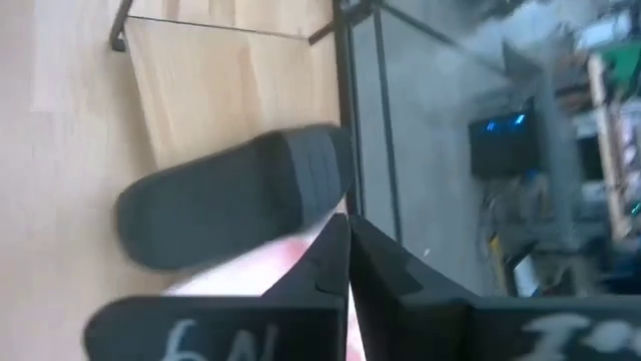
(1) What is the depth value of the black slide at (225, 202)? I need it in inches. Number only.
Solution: 10.4
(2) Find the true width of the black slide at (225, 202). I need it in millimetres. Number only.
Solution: 84
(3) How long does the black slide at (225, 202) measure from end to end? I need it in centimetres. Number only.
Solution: 20.9
